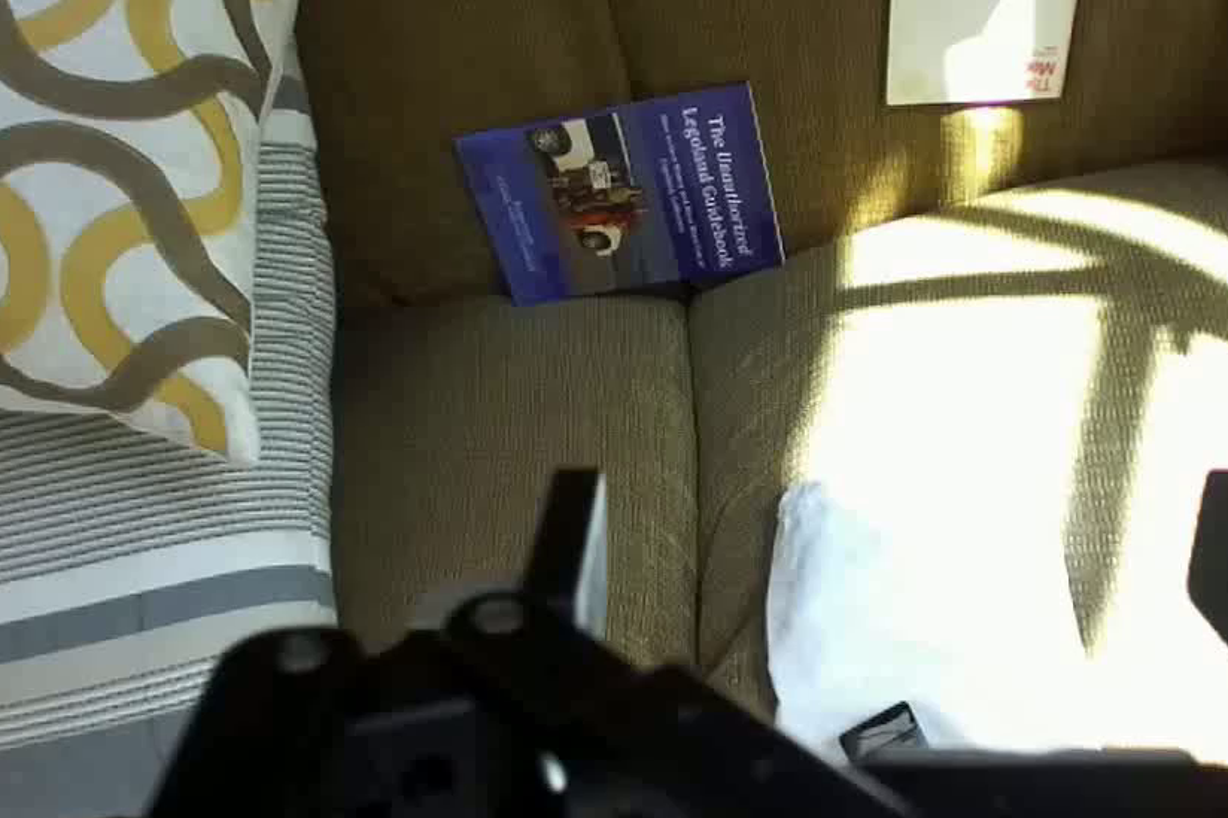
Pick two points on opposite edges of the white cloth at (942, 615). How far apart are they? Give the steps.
True size: about 17.7 cm
Opposite edges: (768, 622), (1071, 611)
Size in pixels = sqrt((1071 - 768)^2 + (622 - 611)^2) = 303 px
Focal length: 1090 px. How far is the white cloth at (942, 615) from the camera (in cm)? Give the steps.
Depth = focal length * true size / size in pixels = 1090 * 17.7 / 303 = 63.7 cm
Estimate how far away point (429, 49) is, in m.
0.79
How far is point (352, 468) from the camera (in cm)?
80.7
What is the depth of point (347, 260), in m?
0.90
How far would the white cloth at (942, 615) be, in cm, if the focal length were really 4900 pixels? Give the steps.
Depth = focal length * true size / size in pixels = 4900 * 17.7 / 303 = 286.2 cm
